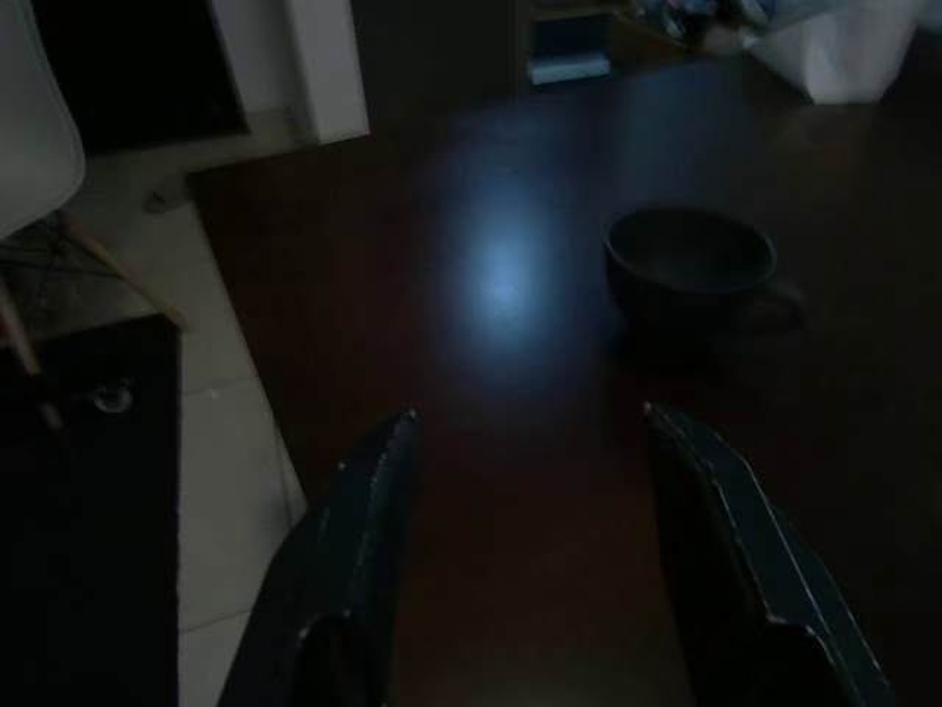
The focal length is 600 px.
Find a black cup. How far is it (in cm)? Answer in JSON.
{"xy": [688, 271], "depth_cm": 39.6}
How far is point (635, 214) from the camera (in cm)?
39.0
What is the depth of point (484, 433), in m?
0.333
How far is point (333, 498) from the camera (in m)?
0.081
